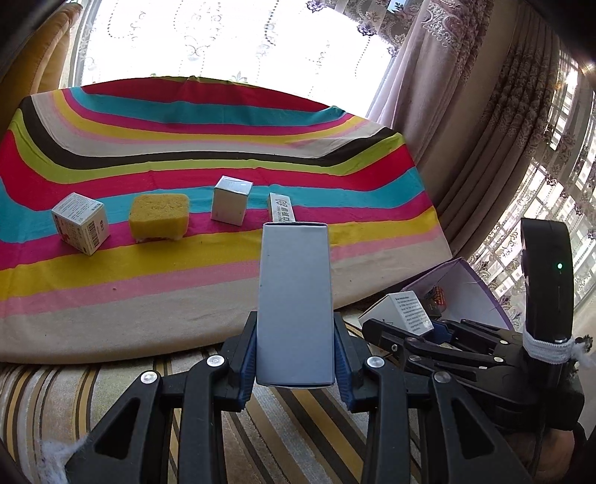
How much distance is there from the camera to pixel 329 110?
25.16 inches

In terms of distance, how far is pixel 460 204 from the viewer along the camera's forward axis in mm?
847

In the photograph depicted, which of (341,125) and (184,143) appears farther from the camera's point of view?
(341,125)

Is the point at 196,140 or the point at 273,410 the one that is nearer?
the point at 273,410

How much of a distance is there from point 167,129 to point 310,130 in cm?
41.0

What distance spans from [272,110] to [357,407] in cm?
71.2

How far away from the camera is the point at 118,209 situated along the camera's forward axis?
221 millimetres

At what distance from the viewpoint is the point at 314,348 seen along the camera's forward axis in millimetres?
94

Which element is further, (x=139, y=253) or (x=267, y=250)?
(x=139, y=253)

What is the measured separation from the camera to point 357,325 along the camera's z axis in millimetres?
219

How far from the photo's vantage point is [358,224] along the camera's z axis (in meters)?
0.364

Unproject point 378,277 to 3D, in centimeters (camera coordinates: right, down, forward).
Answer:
(10.9, 2.7, 28.2)

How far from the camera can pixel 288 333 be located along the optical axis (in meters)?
0.097

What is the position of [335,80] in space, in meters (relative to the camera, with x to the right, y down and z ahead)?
(0.138, -0.593, 0.596)

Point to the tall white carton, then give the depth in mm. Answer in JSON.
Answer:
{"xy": [294, 305], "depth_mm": 102}

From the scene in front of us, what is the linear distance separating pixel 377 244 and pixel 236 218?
214 mm

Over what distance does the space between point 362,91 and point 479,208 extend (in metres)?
0.701

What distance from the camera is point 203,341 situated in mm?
165
